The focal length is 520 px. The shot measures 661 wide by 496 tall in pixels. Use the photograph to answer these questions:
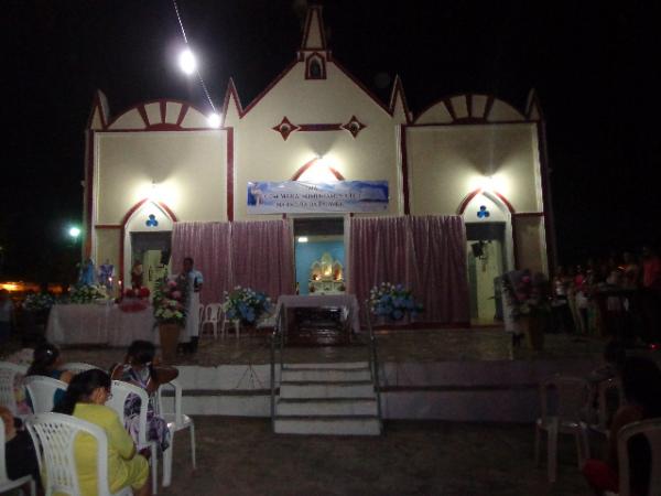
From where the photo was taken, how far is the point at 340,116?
11812mm

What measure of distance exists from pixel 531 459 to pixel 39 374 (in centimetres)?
422

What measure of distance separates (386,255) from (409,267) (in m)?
0.56

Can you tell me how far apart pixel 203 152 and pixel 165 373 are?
8194 millimetres

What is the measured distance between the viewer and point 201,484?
4.10m

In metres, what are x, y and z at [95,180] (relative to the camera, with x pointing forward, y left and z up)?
(11.48, 5.16, 1.49)

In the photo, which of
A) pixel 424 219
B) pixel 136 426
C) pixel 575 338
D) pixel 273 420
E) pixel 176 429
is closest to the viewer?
pixel 136 426

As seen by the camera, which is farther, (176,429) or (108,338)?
(108,338)

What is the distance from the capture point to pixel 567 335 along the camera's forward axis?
9.02 meters

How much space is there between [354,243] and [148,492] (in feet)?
27.8

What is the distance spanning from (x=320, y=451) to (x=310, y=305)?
13.0 feet

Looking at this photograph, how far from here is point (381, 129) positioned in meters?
11.8

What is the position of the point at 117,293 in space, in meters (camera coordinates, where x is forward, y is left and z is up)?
(11.30, 4.60, -0.99)

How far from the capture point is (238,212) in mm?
11508

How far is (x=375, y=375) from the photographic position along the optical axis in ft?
19.5

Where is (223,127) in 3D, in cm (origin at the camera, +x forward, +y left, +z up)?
(1169, 240, 269)

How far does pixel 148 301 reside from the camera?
28.3 feet

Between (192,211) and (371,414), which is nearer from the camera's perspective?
(371,414)

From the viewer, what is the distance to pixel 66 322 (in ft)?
28.5

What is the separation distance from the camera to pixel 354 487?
4.02 meters

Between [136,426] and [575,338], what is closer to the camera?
[136,426]

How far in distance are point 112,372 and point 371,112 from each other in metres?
9.14

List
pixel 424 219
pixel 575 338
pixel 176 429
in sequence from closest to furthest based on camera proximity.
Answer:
1. pixel 176 429
2. pixel 575 338
3. pixel 424 219
